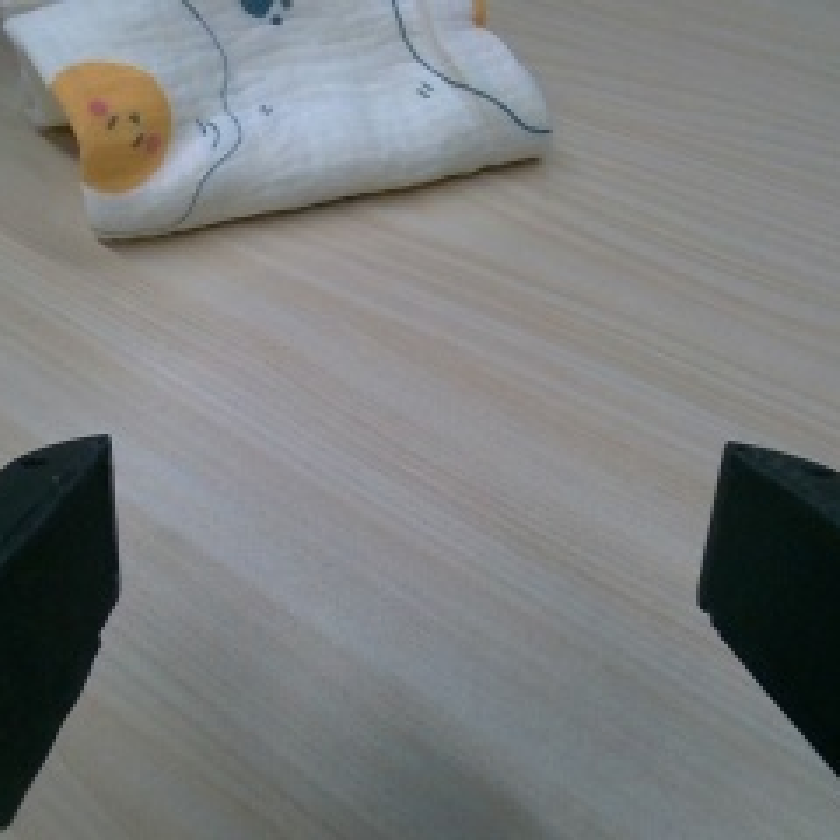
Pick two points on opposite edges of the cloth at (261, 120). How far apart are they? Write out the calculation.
Real size ~ 16.2 cm
Opposite edges: (36, 120), (551, 120)
Size in pixels = 551 - 36 = 515 px
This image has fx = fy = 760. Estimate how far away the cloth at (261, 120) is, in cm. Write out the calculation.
Distance = focal length * real size / size in pixels = 760 * 16.2 / 515 = 23.9 cm
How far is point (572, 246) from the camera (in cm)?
22.2
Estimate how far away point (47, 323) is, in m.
0.195
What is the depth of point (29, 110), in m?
0.250
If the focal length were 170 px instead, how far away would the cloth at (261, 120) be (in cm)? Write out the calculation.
Distance = focal length * real size / size in pixels = 170 * 16.2 / 515 = 5.3 cm
